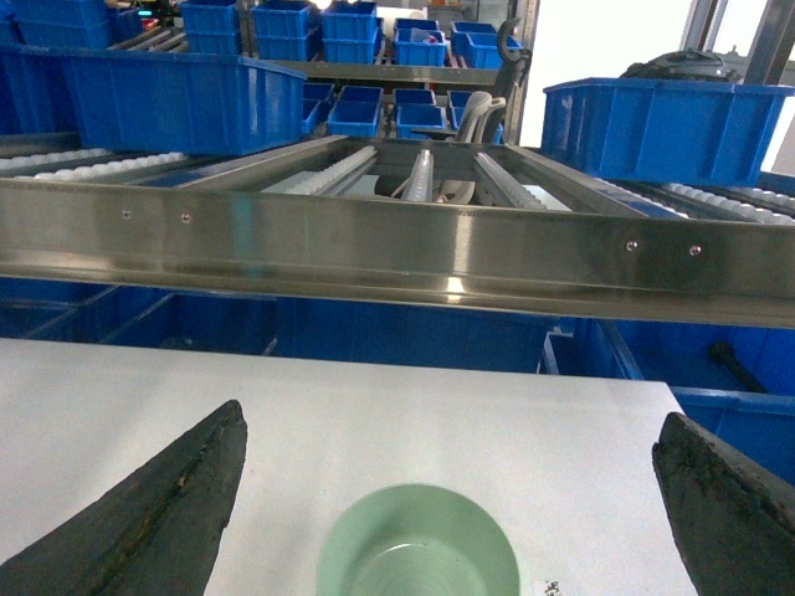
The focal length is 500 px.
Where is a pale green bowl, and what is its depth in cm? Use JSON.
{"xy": [420, 545], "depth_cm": 34.7}
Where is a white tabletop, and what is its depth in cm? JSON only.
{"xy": [374, 410], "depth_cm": 47.4}
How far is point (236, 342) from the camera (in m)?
1.211
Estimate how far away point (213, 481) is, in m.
0.084
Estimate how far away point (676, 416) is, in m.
0.092
